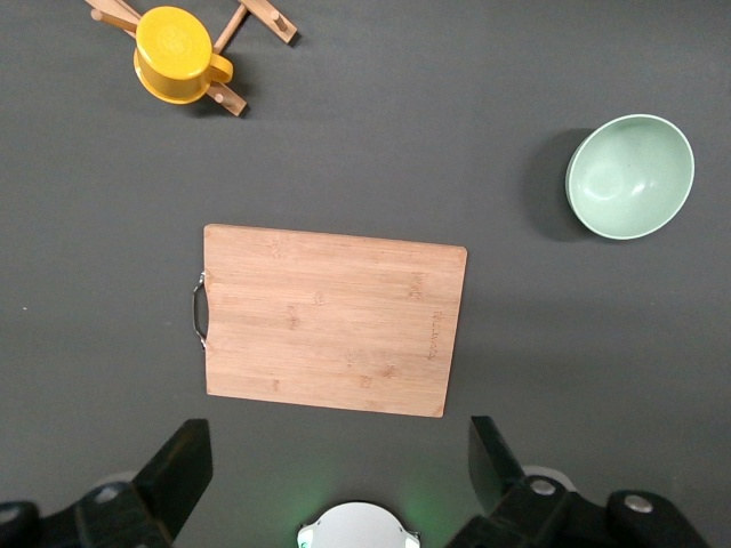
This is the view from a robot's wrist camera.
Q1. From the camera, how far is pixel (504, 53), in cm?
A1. 50.3

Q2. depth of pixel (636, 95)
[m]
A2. 0.509

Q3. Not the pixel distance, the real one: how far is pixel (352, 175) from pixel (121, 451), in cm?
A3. 52.7

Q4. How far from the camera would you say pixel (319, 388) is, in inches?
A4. 23.8

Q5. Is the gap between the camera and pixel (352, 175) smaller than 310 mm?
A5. no

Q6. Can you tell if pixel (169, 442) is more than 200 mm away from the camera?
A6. no

